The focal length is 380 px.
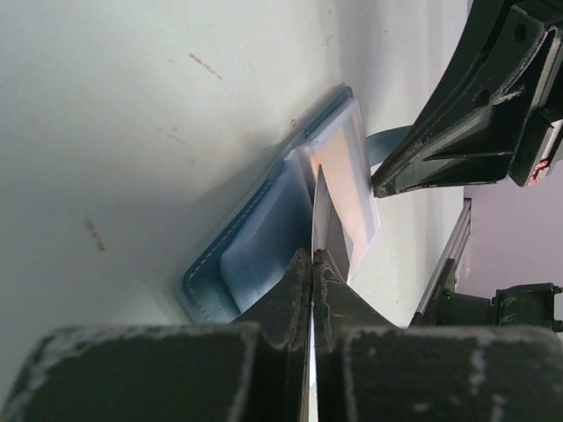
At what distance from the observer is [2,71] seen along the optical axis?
0.09m

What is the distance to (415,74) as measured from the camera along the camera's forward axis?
0.34m

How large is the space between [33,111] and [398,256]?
30.6 cm

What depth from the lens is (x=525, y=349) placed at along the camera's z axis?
0.03 metres

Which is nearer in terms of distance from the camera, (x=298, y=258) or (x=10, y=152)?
(x=10, y=152)

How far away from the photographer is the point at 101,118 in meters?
0.10

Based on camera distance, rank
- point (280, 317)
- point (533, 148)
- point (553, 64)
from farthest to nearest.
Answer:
point (533, 148) > point (553, 64) > point (280, 317)

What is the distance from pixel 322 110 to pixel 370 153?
2.48 inches

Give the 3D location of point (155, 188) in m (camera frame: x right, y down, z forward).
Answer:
(-0.038, -0.007, 0.120)

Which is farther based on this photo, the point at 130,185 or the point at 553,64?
the point at 553,64

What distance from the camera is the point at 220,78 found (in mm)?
139

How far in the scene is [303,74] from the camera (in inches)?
7.27

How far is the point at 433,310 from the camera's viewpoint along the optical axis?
1.475ft

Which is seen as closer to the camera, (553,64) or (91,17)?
(91,17)

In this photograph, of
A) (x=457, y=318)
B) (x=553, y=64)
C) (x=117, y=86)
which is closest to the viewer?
(x=117, y=86)

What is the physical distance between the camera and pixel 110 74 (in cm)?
10.6

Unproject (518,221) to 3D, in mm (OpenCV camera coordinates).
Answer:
(455, 21, 683)

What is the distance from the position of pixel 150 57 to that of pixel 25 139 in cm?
4.3

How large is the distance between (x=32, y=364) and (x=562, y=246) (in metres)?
0.83

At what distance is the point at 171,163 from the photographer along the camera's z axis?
124mm

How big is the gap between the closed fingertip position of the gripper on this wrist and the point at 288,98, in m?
0.08

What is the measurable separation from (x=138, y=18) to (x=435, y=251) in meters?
0.45

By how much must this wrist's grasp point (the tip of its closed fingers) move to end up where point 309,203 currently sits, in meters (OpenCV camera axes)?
(0.000, -0.022, 0.022)

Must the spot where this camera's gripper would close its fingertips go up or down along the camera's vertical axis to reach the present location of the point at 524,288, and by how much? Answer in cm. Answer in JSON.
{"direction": "down", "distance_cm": 7.5}

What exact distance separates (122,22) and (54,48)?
0.02 m

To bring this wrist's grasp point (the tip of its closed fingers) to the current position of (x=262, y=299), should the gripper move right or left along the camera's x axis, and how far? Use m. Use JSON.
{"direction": "left", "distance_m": 0.017}

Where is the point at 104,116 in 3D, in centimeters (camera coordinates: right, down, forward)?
(-4.7, -2.5, 10.6)
